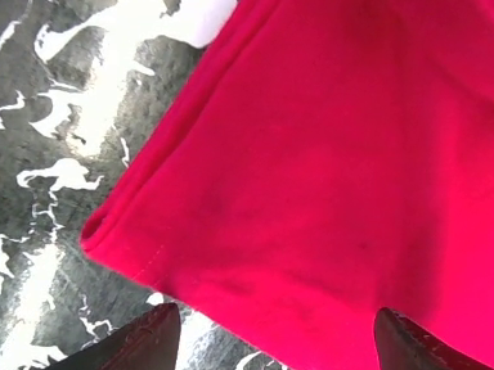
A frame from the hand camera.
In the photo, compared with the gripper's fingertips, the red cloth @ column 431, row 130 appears higher.
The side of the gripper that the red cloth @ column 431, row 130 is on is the right.
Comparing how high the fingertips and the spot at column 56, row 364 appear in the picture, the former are higher.
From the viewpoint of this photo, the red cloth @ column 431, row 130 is 118 mm away.
